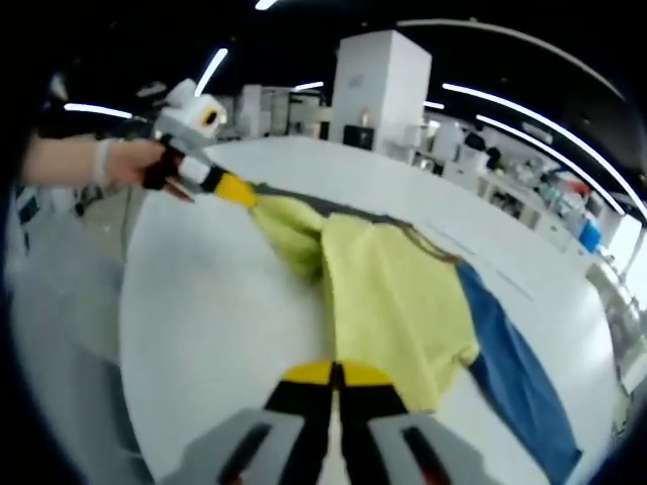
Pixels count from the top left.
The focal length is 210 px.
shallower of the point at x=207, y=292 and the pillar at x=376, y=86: point at x=207, y=292
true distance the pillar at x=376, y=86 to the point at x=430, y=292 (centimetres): 295.7
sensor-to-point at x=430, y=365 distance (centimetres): 17.8
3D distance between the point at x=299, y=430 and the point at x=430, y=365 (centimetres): 17.5
